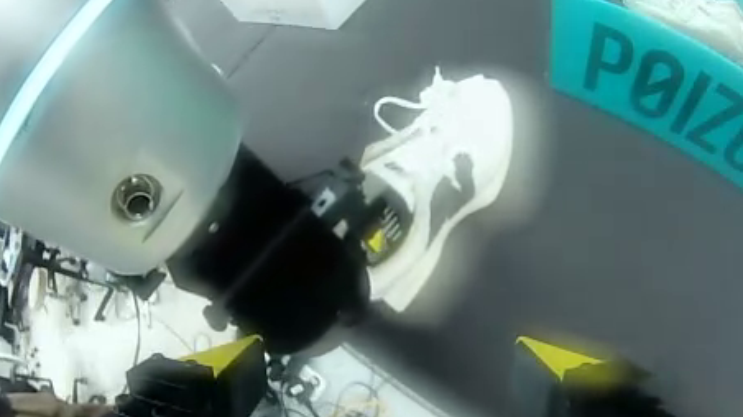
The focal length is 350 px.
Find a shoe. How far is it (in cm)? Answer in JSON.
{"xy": [446, 174], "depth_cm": 29.1}
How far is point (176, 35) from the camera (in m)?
0.084
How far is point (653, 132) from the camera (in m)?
0.325
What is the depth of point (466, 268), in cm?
35.6
